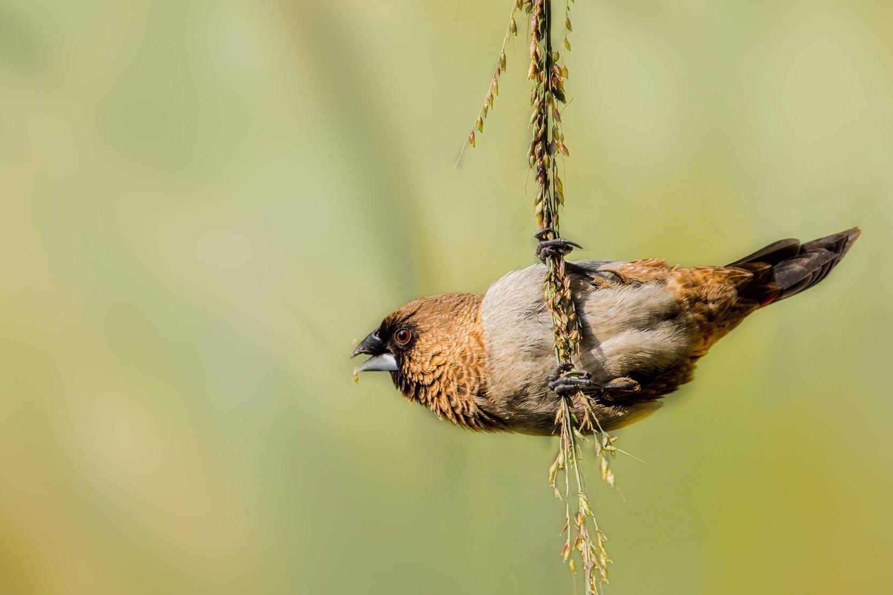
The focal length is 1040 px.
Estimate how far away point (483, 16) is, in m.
0.292
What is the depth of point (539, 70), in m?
0.165
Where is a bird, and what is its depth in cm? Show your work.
Location: (611, 350)
Opposite edges: (356, 375), (856, 240)
Span in the image = √((856 − 356)² + (375 − 240)²) = 518 px
Actual span ≈ 10.4 cm
Depth = focal length × actual span / span in the image = 1040 × 10.4 / 518 = 20.9 cm
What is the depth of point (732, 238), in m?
0.280
